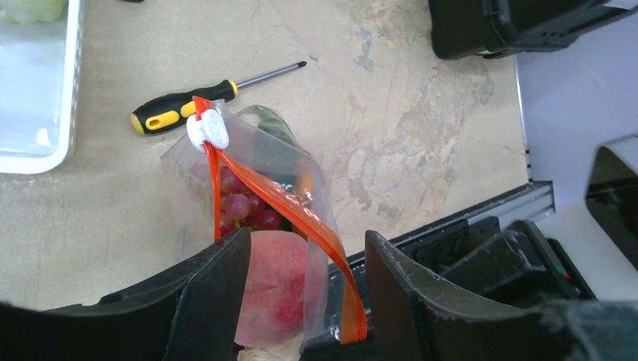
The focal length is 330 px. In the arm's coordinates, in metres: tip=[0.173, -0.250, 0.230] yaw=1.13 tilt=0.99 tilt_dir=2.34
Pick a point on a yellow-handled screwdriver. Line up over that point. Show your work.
Yellow-handled screwdriver: at (162, 114)
Spot straight below the gripper: (307, 235)
Gap right in the picture ≈ -0.053 m
Gap up in the picture ≈ 0.092 m
Picture right, in the arm's axes = (cos(yaw), sin(yaw)) = (cos(1.13), sin(1.13)) = (0.427, 0.904)
Picture up, in the arm's axes = (-sin(yaw), cos(yaw)) = (-0.904, 0.427)
Move = gap right × picture right + gap up × picture up = -0.053 × (0.427, 0.904) + 0.092 × (-0.904, 0.427) = (-0.106, -0.009) m
Goal = tip + move = (0.173, -0.250) + (-0.106, -0.009) = (0.067, -0.259) m
Distance to move = √((-0.106)² + (-0.009)²) = 0.106 m
Lined up to begin with (within 0.02 m)? 0.106 ≥ 0.02, so no
